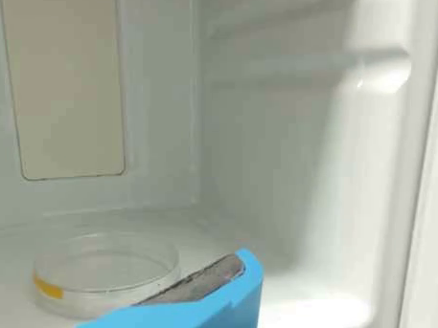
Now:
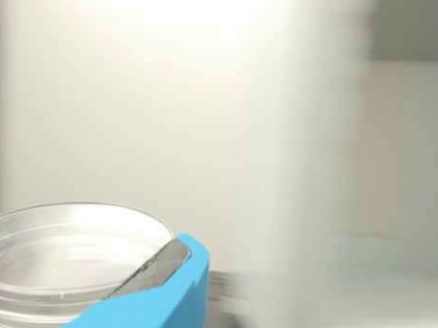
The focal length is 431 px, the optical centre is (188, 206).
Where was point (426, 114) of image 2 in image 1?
[123, 8]
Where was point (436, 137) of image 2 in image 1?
[141, 41]
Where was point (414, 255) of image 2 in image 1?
[135, 199]
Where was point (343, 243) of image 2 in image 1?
[43, 195]
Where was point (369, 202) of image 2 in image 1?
[68, 137]
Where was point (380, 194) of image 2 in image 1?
[80, 125]
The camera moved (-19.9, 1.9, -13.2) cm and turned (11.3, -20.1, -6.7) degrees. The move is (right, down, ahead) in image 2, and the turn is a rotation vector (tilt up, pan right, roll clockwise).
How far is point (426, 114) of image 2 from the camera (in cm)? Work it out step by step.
In image 1: (123, 8)
Lens distortion: small
Without the rotation = (123, 8) rotated by (-11.3, 20.1, 6.7) degrees = (293, 104)
Parallax in x = 293 - 426 = -133 px
Pixels from centre = 293 - 188 = 105 px
Depth = (focal length * move right - pixels from centre * move ahead) / parallax = (431 * (-19.9) - 105 * (-13.2)) / (-133) = (-8576.9 - (-1386)) / (-133) = -7190.9 / (-133) = 54.1 cm
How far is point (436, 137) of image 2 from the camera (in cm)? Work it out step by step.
In image 1: (141, 41)
Lens distortion: small
Without the rotation = (141, 41) rotated by (-11.3, 20.1, 6.7) degrees = (308, 135)
Parallax in x = 308 - 436 = -128 px
Pixels from centre = 308 - 188 = 120 px
Depth = (focal length * move right - pixels from centre * move ahead) / parallax = (431 * (-19.9) - 120 * (-13.2)) / (-128) = (-8576.9 - (-1584)) / (-128) = -6992.9 / (-128) = 54.6 cm
